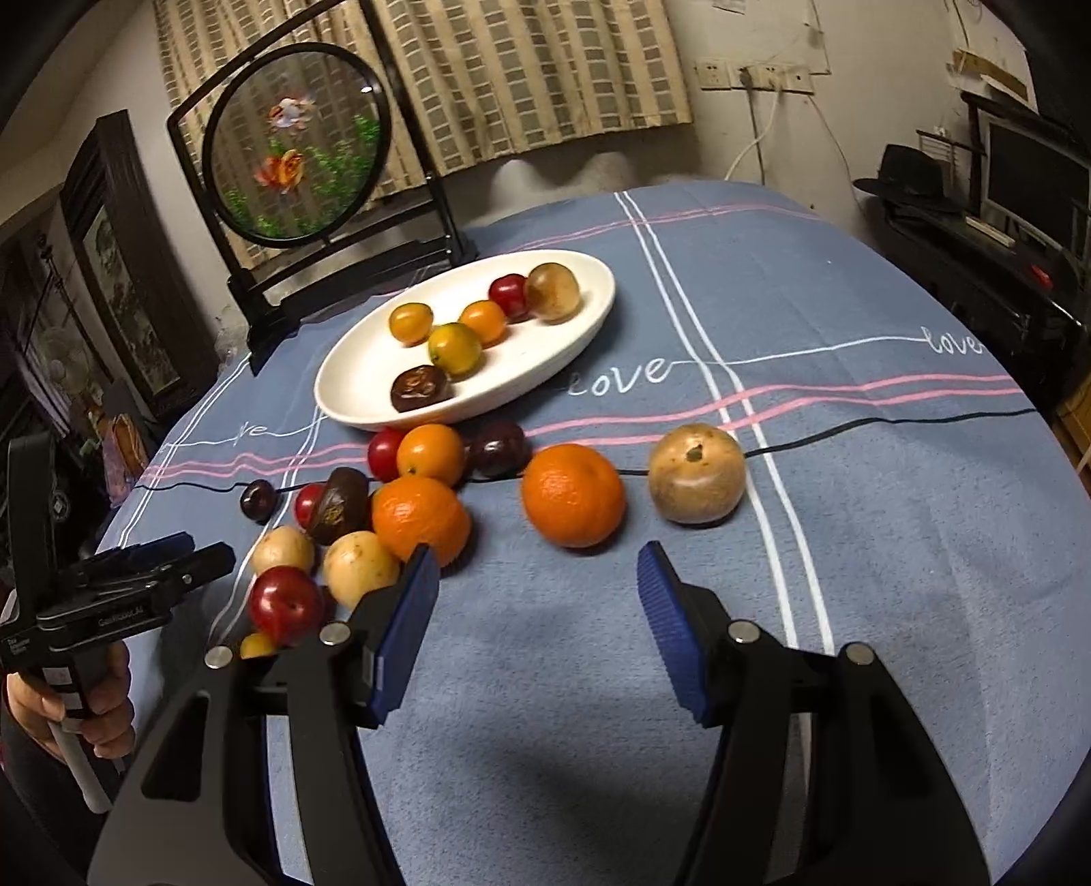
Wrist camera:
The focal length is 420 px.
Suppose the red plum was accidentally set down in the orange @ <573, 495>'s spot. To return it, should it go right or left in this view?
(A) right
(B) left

B

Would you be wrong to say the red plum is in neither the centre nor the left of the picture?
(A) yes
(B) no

A

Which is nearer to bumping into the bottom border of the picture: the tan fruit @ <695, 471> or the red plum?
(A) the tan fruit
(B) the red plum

B

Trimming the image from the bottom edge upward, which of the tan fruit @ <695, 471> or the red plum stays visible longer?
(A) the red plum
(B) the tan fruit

B

